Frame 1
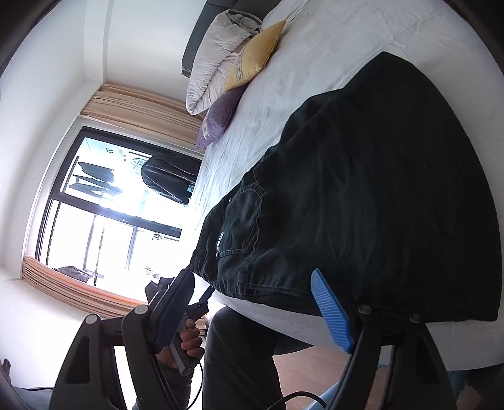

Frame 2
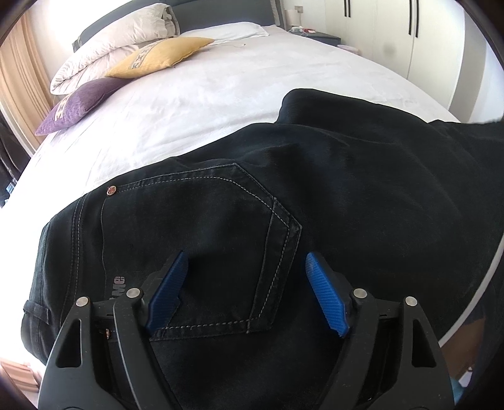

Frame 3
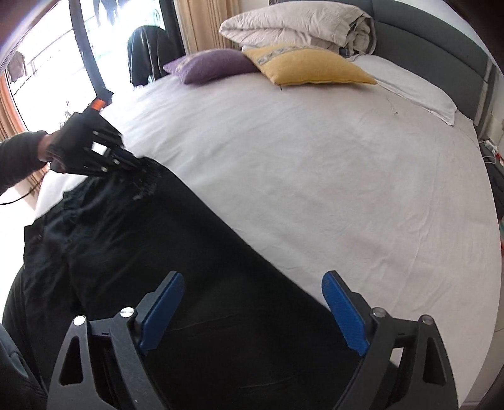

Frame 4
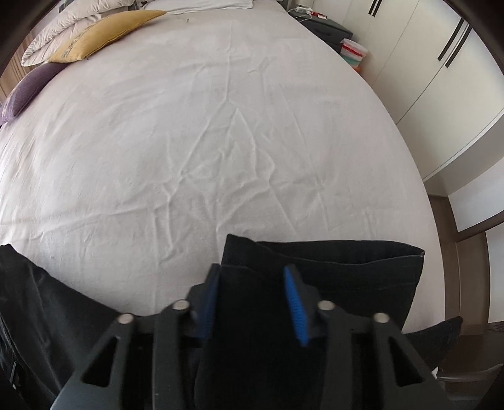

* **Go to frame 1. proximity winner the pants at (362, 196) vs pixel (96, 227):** pants at (362, 196)
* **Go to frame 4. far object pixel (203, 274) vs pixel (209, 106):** pixel (209, 106)
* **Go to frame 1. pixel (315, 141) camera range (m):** 0.177
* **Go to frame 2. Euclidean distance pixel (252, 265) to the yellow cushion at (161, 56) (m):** 0.798
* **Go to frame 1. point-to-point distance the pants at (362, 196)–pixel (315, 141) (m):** 0.085
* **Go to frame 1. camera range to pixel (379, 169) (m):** 0.112
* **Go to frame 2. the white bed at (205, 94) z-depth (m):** 0.332
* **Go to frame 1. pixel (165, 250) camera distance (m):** 2.849
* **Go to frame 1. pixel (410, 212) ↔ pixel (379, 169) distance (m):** 0.040
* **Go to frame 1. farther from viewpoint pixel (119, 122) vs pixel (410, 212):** pixel (119, 122)
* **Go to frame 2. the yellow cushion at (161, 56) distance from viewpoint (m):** 0.523
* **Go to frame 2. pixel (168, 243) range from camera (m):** 0.138
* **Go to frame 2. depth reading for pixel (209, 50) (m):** 0.685
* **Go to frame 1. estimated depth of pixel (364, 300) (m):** 0.097
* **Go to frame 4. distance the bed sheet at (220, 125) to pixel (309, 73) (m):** 0.176
